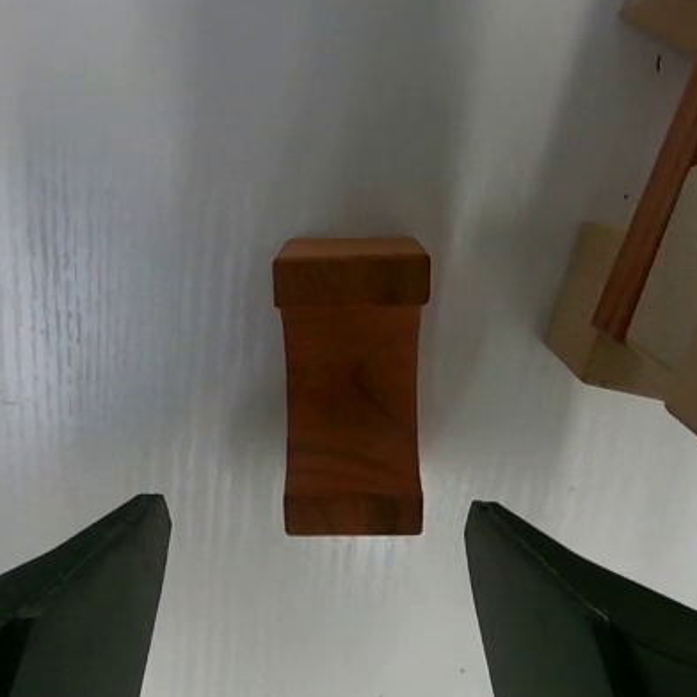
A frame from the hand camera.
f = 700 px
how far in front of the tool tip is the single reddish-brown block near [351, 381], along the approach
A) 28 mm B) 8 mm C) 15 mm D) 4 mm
A
